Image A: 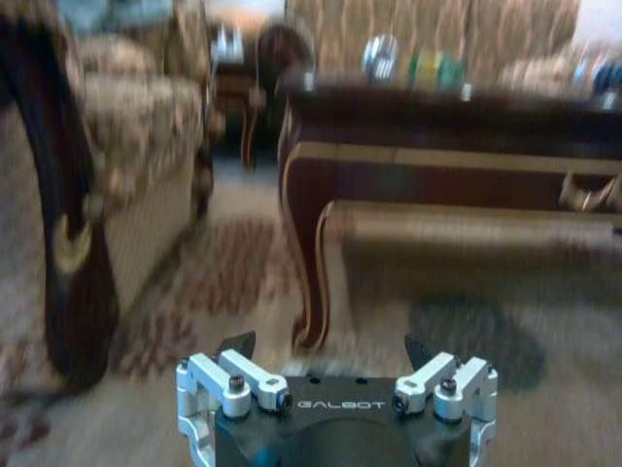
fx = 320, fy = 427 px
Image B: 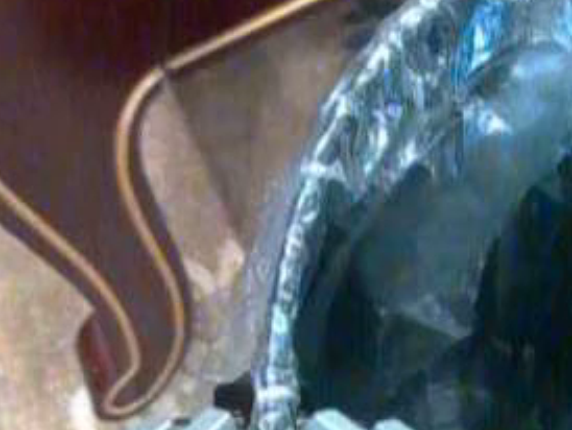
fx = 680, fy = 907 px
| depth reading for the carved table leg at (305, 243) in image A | 731 mm |
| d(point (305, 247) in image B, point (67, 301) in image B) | 523 mm |
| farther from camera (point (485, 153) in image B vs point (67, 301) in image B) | point (67, 301) in image B |
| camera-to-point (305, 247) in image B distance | 182 mm |
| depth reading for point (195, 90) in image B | 770 mm |
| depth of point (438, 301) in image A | 1041 mm |
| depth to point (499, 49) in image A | 2235 mm |
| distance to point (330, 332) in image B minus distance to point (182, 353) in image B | -386 mm |
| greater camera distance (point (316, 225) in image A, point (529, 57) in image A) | point (529, 57) in image A |
